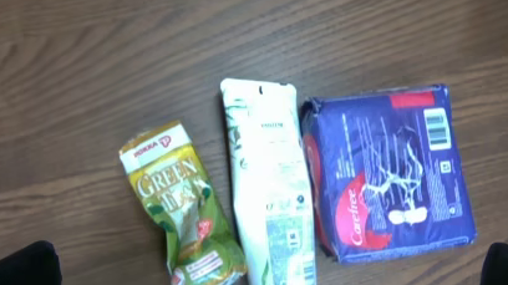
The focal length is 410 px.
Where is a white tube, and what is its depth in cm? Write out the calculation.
Position in the image: (272, 199)
Edge pixels: (236, 214), (311, 206)
Size in pixels = √((311 - 236)² + (214 - 206)²) = 75 px
Physical size ≈ 5.9 cm
Depth = focal length · physical size / size in pixels = 410 · 5.9 / 75 = 32.3 cm
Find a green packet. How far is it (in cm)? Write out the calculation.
Position in the image: (169, 181)
Edge pixels: (156, 224), (219, 202)
Size in pixels = √((219 - 156)² + (224 - 202)²) = 67 px
Physical size ≈ 4.8 cm
Depth = focal length · physical size / size in pixels = 410 · 4.8 / 67 = 29.4 cm
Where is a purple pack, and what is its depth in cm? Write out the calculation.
Position in the image: (394, 213)
Edge pixels: (375, 94), (400, 257)
Size in pixels = √((400 - 375)² + (257 - 94)²) = 165 px
Physical size ≈ 12.5 cm
Depth = focal length · physical size / size in pixels = 410 · 12.5 / 165 = 31.1 cm
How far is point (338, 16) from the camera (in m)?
0.383
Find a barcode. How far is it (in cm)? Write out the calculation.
Position in the image: (438, 131)
Edge pixels: (434, 109), (441, 149)
Size in pixels = √((441 - 434)² + (149 - 109)²) = 41 px
Physical size ≈ 3.2 cm
Depth = focal length · physical size / size in pixels = 410 · 3.2 / 41 = 32.0 cm
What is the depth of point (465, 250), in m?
0.365
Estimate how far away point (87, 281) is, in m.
0.322
